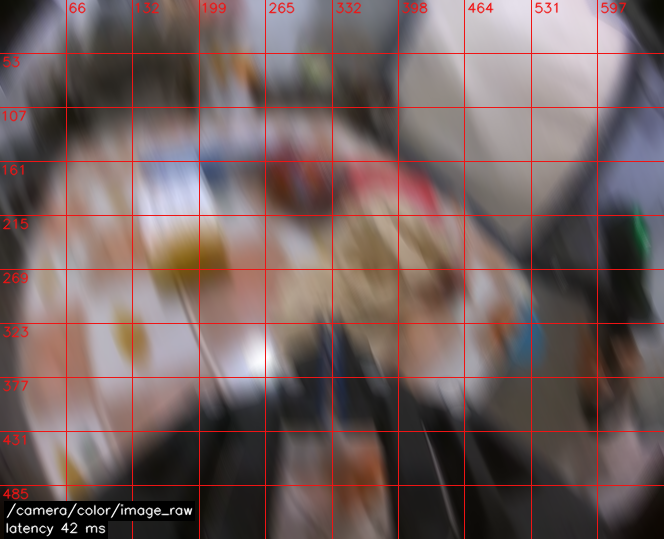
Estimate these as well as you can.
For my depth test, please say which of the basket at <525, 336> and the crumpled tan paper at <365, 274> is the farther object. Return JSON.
{"result": "basket"}

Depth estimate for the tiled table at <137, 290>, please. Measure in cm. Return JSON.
{"result_cm": 17.2}

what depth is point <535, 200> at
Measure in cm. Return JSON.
{"result_cm": 105.1}

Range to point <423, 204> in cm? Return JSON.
{"result_cm": 31.1}

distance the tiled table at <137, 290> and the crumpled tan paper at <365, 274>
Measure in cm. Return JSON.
{"result_cm": 19.0}

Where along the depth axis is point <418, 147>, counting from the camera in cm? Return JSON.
{"result_cm": 156.5}

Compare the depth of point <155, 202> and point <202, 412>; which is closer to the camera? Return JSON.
{"result": "point <202, 412>"}

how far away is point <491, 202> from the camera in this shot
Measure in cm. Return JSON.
{"result_cm": 128.0}

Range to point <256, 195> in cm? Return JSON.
{"result_cm": 28.5}

